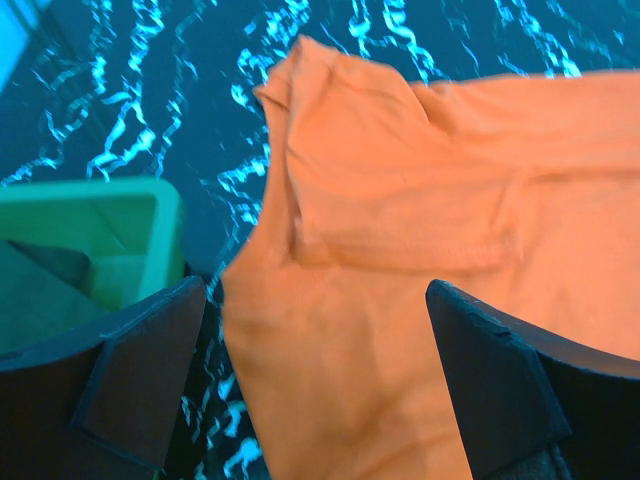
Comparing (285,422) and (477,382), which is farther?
(285,422)

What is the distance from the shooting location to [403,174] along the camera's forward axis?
27.5 centimetres

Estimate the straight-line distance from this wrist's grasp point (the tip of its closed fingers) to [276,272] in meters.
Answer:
0.089

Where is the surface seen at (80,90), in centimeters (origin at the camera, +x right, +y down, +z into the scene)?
(-21.7, -13.8, 34.7)

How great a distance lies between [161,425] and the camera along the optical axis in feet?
0.368

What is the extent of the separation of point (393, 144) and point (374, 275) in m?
0.106

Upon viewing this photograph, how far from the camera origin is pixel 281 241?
251 mm

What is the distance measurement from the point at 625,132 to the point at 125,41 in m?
0.459

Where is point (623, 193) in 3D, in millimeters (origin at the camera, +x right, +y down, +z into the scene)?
(218, -36, 278)

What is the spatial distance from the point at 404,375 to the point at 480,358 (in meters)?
0.114

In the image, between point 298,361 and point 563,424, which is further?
point 298,361

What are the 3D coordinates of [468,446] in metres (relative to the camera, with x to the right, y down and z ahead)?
(0.043, 0.059, 0.113)

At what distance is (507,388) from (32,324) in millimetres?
207

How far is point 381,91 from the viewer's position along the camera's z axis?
0.302 m

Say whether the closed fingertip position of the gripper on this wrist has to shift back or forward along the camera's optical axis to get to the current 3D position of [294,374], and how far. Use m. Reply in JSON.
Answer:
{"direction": "forward", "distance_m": 0.058}

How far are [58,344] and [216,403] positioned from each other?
0.140m

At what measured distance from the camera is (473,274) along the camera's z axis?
0.246m

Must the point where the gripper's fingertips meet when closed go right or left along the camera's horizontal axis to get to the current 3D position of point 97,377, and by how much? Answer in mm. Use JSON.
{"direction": "left", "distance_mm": 45}

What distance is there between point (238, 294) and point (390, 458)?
0.116 metres

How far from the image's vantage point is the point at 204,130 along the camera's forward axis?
31.9 cm

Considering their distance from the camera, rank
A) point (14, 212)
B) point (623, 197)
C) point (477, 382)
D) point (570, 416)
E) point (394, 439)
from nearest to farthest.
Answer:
point (570, 416), point (477, 382), point (394, 439), point (14, 212), point (623, 197)

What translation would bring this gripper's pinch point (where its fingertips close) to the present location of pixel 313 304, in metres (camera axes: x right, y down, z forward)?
(-0.003, 0.016, 0.078)

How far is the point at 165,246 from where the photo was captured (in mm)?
189

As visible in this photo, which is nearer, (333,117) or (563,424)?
(563,424)

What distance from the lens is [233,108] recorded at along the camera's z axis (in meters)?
0.333

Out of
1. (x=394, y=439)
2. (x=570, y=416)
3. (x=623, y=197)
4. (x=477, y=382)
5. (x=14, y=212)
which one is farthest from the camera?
(x=623, y=197)

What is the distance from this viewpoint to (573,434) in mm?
66
